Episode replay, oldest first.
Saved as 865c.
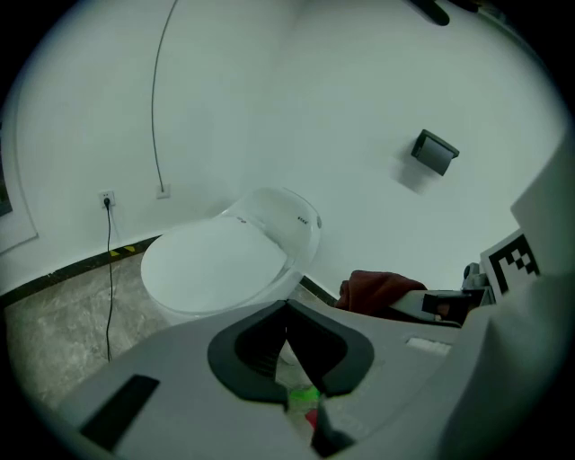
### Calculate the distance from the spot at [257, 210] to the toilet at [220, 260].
11.7 inches

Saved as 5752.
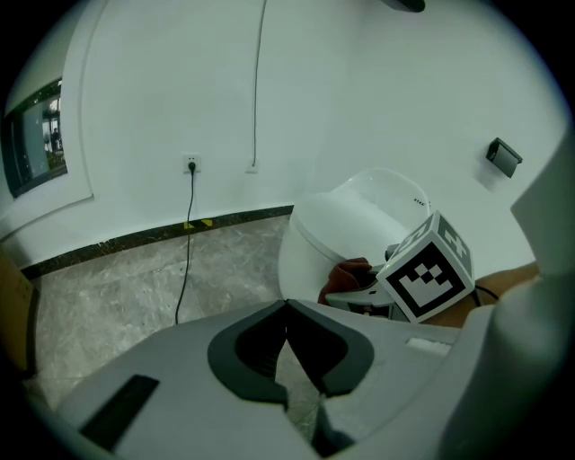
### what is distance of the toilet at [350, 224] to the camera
13.3 inches

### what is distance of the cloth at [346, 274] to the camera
7.6 inches

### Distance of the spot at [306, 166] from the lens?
40.3 inches

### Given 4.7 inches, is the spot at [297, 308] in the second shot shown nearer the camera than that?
yes

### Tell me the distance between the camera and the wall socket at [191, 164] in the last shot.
21.3 inches

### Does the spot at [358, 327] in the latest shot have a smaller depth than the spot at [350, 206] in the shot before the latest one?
yes

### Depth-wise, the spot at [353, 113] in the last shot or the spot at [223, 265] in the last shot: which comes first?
the spot at [223, 265] in the last shot

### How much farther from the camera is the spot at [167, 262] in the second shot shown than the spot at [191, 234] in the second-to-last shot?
5.4 inches

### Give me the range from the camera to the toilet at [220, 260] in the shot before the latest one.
14.6 inches

